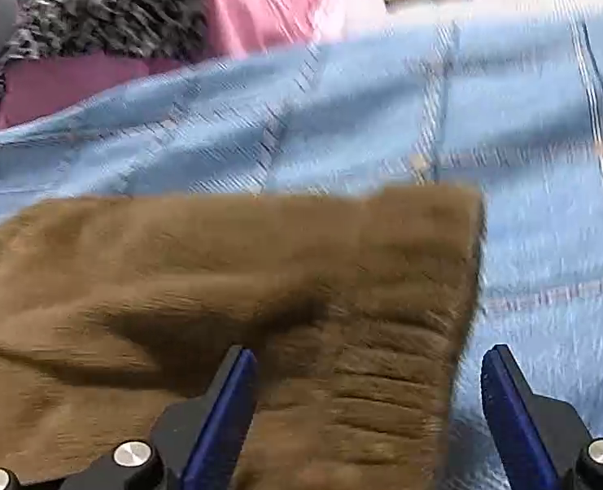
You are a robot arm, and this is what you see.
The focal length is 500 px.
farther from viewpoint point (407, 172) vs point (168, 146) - point (168, 146)
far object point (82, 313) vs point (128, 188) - point (128, 188)
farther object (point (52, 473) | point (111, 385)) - point (111, 385)
